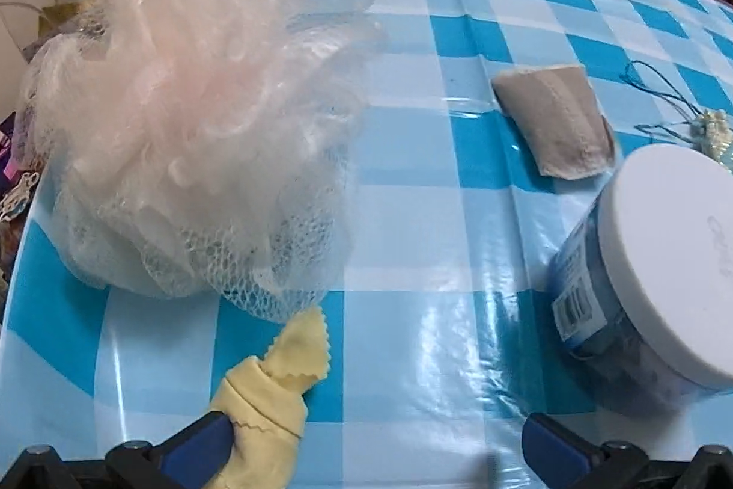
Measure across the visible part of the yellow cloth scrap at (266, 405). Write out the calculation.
Actual size: about 3.1 cm
Edge pixels: (218, 389), (305, 419)
Apparent size = sqrt((305 - 218)^2 + (419 - 389)^2) = 92 px
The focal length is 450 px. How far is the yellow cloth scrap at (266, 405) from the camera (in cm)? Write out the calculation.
Depth = focal length * actual size / apparent size = 450 * 3.1 / 92 = 15.2 cm
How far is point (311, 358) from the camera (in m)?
0.15
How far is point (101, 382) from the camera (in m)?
0.16
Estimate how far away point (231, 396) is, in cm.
13.8
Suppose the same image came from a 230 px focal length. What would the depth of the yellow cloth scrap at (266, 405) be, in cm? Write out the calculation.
Depth = focal length * actual size / apparent size = 230 * 3.1 / 92 = 7.8 cm
